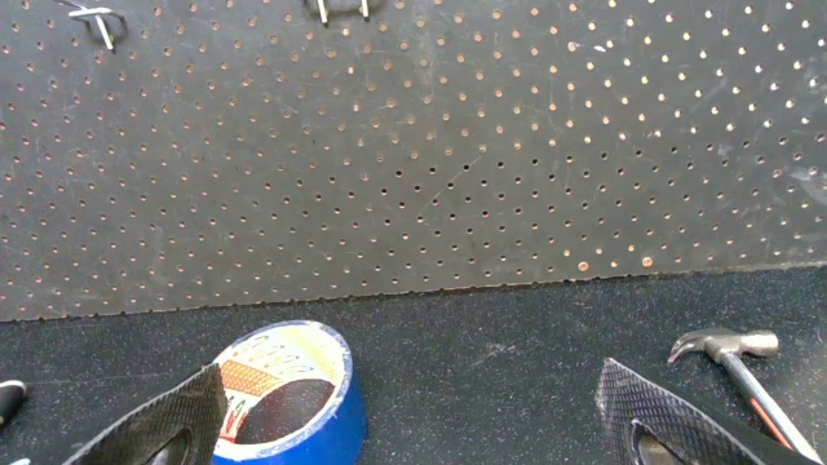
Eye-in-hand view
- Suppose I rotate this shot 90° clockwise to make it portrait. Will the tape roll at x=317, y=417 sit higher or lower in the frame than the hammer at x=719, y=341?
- Higher
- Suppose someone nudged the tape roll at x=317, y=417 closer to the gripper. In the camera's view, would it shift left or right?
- Right
